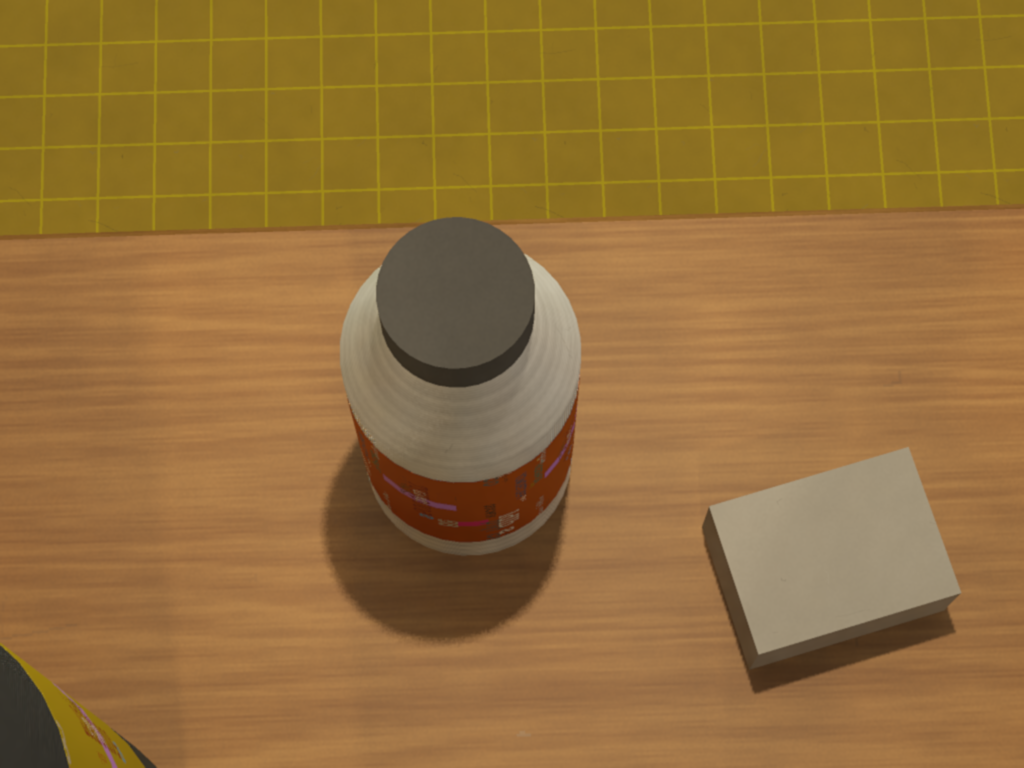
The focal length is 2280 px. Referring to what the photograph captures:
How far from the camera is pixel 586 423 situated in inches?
21.64

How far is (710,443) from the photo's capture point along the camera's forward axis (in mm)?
548

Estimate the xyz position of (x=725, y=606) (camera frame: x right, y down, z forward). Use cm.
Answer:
(5.0, 5.2, 53.7)

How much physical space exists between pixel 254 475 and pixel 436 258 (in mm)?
133

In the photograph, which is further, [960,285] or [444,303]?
[960,285]

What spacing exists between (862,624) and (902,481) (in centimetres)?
3.4

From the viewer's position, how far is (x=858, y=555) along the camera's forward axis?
1.700ft

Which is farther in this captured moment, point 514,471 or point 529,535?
point 529,535

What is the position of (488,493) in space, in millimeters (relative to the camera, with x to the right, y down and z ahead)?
(-5, 23, 482)

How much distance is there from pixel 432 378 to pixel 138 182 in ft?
3.291

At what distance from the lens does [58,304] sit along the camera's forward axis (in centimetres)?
55.8

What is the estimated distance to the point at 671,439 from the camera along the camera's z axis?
548 mm

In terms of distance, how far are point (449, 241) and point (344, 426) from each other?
0.418ft

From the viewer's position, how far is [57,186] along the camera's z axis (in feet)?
4.608

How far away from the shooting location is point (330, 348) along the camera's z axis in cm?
55.5

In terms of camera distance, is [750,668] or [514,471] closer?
[514,471]

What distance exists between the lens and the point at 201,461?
0.547 m
